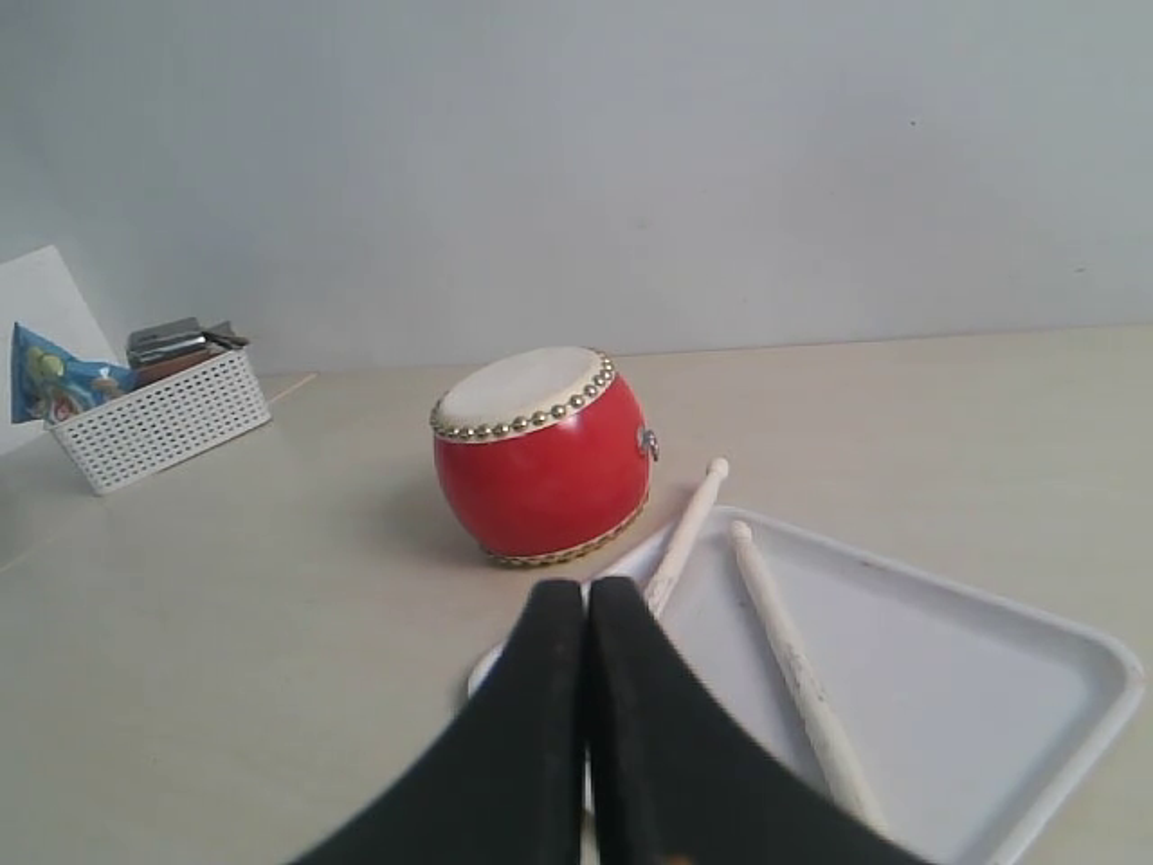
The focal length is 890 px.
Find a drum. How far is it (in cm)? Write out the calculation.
Location: (541, 460)
Endpoints: (448, 503), (640, 407)
Span in the image = sqrt((640 - 448)**2 + (503 - 407)**2) = 215 px
True span ~ 13.5 cm
Distance = focal length * true span / span in the image = 890 * 13.5 / 215 = 55.9 cm
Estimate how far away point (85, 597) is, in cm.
73.0
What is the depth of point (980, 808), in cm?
32.3
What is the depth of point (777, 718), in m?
0.390
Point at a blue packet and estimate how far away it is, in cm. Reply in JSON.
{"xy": [45, 375], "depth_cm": 94.7}
